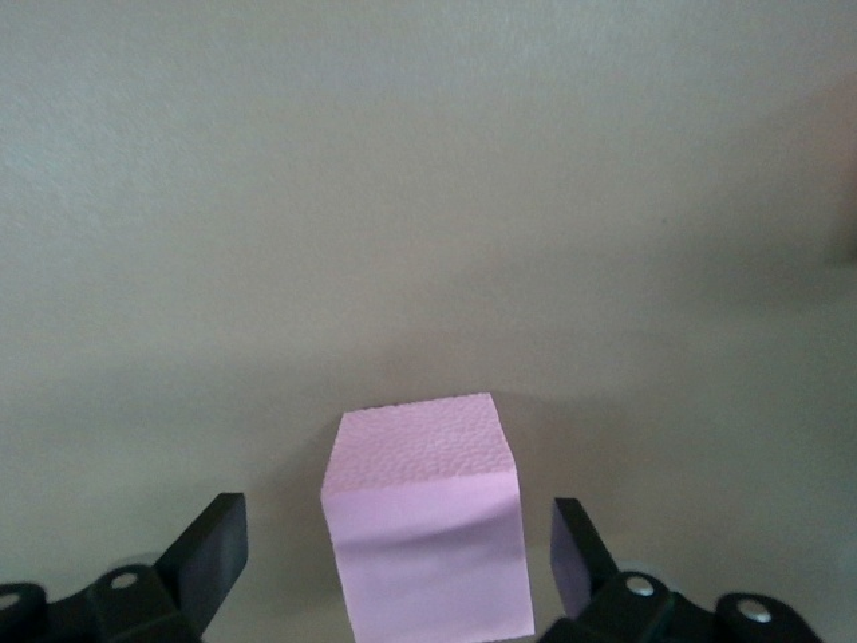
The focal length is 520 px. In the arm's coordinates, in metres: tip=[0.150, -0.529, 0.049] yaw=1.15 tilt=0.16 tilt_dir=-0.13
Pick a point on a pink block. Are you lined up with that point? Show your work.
Pink block: pixel (421, 496)
Going straight down, the gripper lands at: (400, 523)
Error right in the image ≈ 0.007 m
Error up in the image ≈ 0.014 m
Image right, in the arm's axes = (cos(yaw), sin(yaw)) = (cos(1.15), sin(1.15)) = (0.408, 0.913)
Image up, in the arm's axes = (-sin(yaw), cos(yaw)) = (-0.913, 0.408)
Move = error right × image right + error up × image up = 0.007 × (0.408, 0.913) + 0.014 × (-0.913, 0.408) = (-0.010, 0.012) m
New position = tip + move = (0.150, -0.529) + (-0.010, 0.012) = (0.140, -0.517) m
Length of the move = √((-0.010)² + 0.012²) = 0.016 m
Lined up (within 0.02 m)? 0.016 < 0.02, so yes
